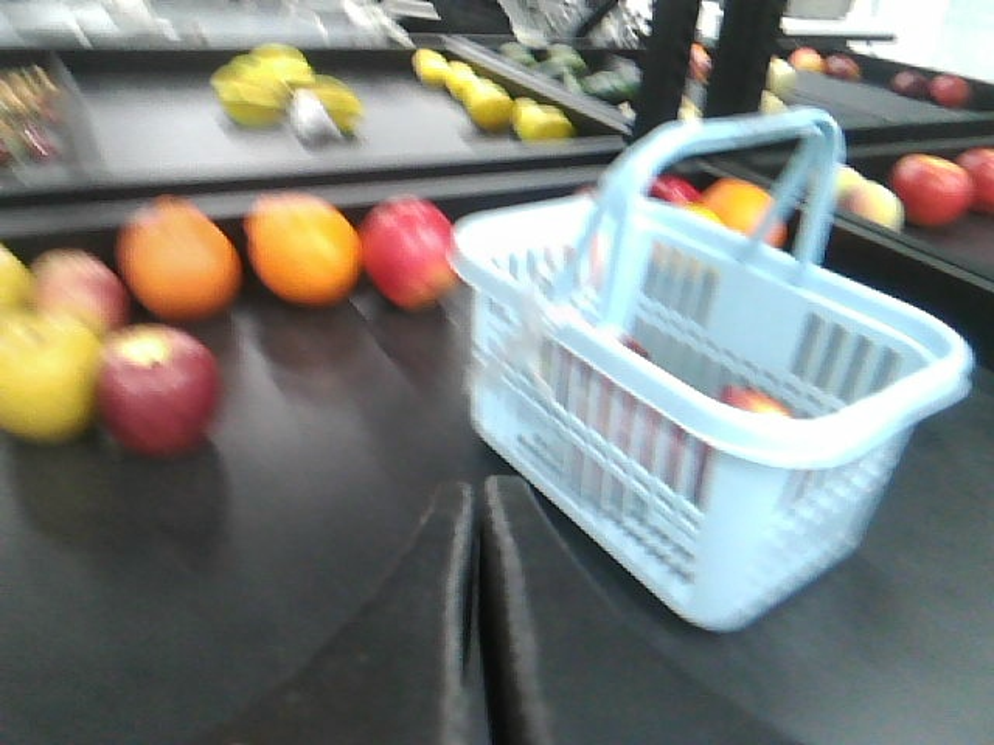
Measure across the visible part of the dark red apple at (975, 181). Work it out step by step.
Physical span ≈ 9.0 cm
Endpoints: (975, 148), (975, 210)
Span in pixels = 210 - 148 = 62 px
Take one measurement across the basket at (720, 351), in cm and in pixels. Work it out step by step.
Physical span ≈ 24.2 cm
Endpoints: (520, 471), (845, 278)
Span in pixels = sqrt((845 - 520)^2 + (471 - 278)^2) = 378 px
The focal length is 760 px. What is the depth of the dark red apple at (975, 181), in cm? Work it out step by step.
Distance = focal length * physical span / span in pixels = 760 * 9.0 / 62 = 110.3 cm
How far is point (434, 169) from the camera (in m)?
0.923
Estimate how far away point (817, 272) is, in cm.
49.4
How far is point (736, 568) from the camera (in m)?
0.393
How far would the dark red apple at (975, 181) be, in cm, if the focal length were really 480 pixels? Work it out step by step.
Distance = focal length * physical span / span in pixels = 480 * 9.0 / 62 = 69.7 cm
